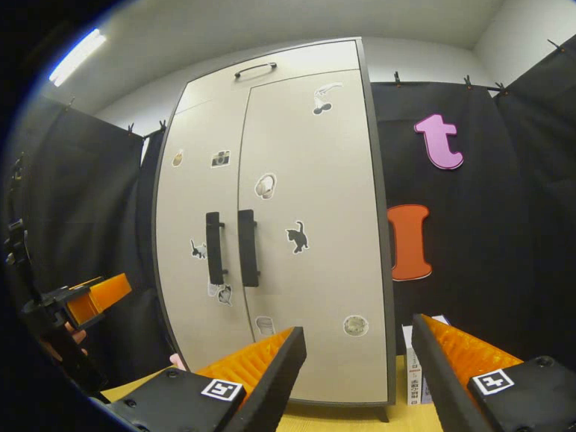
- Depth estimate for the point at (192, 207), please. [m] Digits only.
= 0.473
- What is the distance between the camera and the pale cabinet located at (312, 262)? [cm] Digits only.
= 36.9
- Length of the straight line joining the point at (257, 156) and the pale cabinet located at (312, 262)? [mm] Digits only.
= 235
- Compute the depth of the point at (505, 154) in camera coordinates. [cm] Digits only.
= 64.8
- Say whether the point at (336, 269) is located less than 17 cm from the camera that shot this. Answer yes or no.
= no
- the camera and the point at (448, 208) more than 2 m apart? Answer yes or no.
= no
